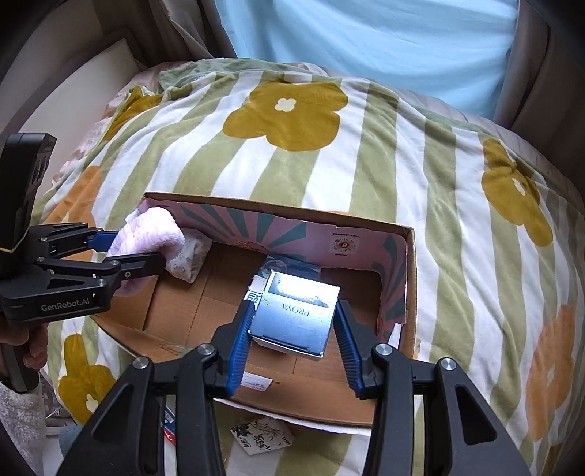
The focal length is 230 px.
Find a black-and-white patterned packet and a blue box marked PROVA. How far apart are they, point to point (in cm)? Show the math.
Black-and-white patterned packet: pixel (261, 434), depth ≈ 18.7 cm
Blue box marked PROVA: pixel (296, 315), depth ≈ 10.2 cm
Offset across the image ≈ 17.9 cm
Depth offset = 18.7 - 10.2 = 8.5 cm
Total distance = sqrt(offset across the image^2 + depth offset^2) = sqrt(17.9^2 + 8.5^2) = 19.8 cm
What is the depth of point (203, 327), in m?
0.253
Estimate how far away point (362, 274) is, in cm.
25.9
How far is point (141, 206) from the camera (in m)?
0.231
